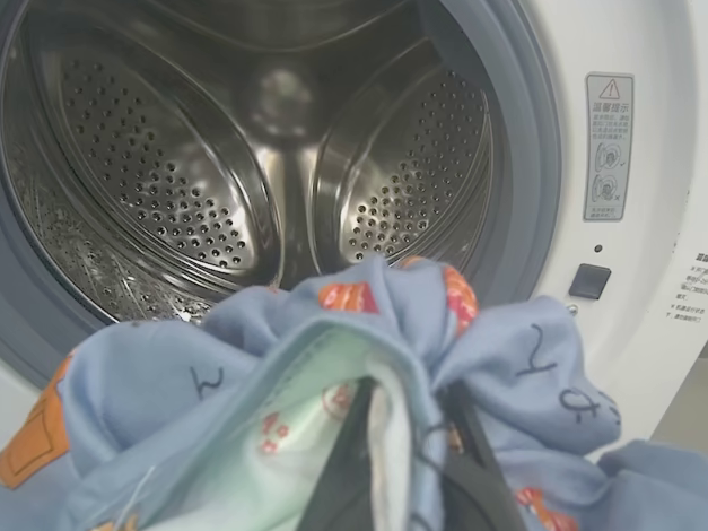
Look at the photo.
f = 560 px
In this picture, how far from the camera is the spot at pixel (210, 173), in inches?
23.3 in

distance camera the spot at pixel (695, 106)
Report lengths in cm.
25.6 cm

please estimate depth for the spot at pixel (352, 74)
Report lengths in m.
0.552 m

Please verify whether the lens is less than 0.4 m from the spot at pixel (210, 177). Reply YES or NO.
NO

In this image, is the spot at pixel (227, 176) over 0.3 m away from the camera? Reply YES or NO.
YES

